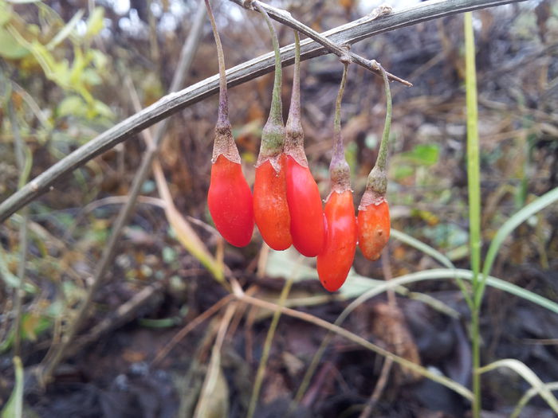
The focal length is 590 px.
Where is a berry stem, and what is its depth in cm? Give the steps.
Position in the image: (381, 162)
Edge pixels: (373, 201), (384, 69)
Span in the image = sqrt((384 - 373)**2 + (201 - 69)**2) = 132 px
Physical span ~ 2.4 cm
Depth = focal length * physical span / span in the image = 590 * 2.4 / 132 = 10.7 cm
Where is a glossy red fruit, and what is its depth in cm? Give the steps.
Position in the image: (304, 209)
Edge pixels: (292, 157), (312, 256)
Span in the image = sqrt((312 - 292)**2 + (256 - 157)**2) = 101 px
Physical span ~ 1.8 cm
Depth = focal length * physical span / span in the image = 590 * 1.8 / 101 = 10.5 cm
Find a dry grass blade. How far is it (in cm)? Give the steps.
Position in the image: (354, 339)
Edge pixels: (232, 287), (471, 394)
Span in the image = sqrt((471 - 232)**2 + (394 - 287)**2) = 262 px
Physical span ~ 7.8 cm
Depth = focal length * physical span / span in the image = 590 * 7.8 / 262 = 17.6 cm
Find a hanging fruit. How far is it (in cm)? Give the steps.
Position in the image: (273, 168)
Edge pixels: (265, 13), (273, 247)
Span in the image = sqrt((273 - 265)**2 + (247 - 13)**2) = 234 px
Physical span ~ 4.0 cm
Depth = focal length * physical span / span in the image = 590 * 4.0 / 234 = 10.1 cm
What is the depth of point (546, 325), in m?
0.193
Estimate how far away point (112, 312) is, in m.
0.212
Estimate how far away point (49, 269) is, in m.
0.201
